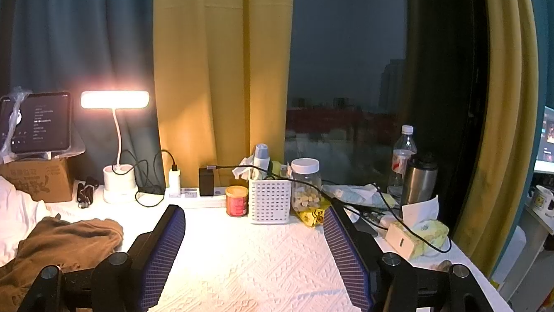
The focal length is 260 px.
If this photo were rotated 180 degrees, which side would the desk lamp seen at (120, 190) be on, right or left?
Answer:
right
If the wrist turned the camera toward the desk lamp, would it be turning right or left?
Answer:
left
